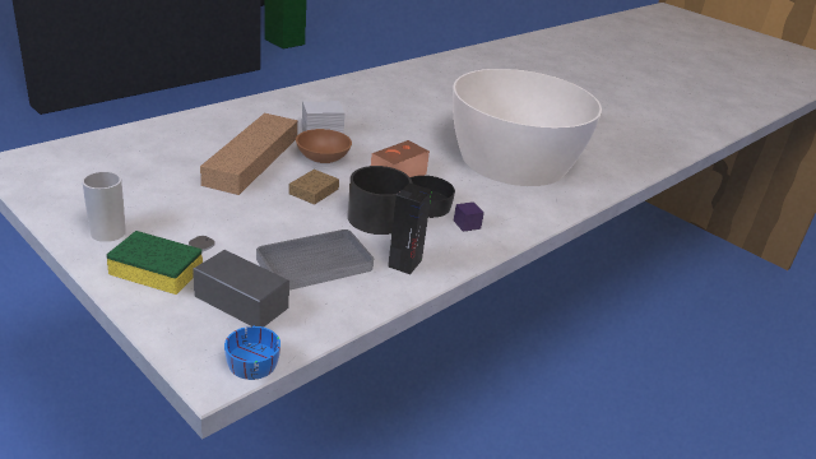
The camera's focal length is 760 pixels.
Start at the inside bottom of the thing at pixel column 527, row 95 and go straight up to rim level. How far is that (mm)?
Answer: about 109 mm
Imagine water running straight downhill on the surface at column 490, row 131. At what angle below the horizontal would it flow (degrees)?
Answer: about 82°
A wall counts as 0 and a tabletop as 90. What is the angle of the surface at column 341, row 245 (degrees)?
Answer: about 89°
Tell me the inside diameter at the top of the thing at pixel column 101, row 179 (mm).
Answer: about 39 mm
